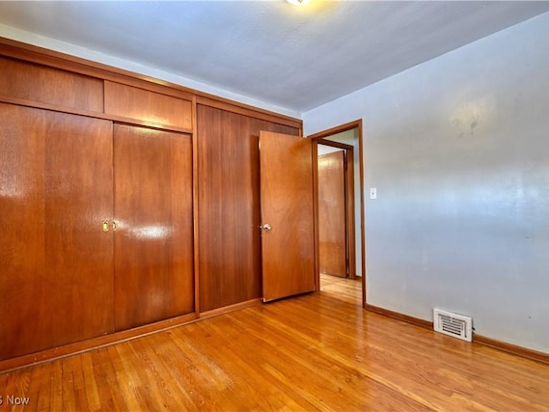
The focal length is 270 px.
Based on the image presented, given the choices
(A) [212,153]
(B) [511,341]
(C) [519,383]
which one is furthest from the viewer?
(A) [212,153]

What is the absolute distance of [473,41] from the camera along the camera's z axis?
7.02 ft

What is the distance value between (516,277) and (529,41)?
1719 mm

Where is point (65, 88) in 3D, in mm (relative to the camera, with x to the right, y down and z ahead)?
(-1642, -926, 2204)

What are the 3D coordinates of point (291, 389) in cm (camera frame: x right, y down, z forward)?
(11, 112, 166)

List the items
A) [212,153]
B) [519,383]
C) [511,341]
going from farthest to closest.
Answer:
[212,153] → [511,341] → [519,383]

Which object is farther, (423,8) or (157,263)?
(157,263)

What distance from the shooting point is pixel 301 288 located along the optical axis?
3475 millimetres

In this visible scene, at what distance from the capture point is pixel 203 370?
1.89 meters

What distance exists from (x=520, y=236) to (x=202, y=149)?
286cm

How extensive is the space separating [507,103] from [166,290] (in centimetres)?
326

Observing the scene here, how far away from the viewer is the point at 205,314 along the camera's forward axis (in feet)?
9.30

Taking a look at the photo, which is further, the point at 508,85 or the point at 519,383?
the point at 508,85

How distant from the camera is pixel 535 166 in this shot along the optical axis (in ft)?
6.16

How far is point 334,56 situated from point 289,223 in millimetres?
1870

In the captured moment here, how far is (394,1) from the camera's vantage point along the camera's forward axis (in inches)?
67.8

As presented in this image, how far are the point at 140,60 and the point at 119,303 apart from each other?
2126 millimetres

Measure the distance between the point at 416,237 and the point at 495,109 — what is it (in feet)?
4.01

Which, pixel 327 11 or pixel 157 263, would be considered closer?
pixel 327 11

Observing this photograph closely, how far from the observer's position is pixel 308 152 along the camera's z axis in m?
3.63

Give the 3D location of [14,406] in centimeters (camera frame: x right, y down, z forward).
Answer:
(-147, 114, 160)

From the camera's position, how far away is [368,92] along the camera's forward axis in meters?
2.95

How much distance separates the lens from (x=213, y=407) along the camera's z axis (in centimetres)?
153
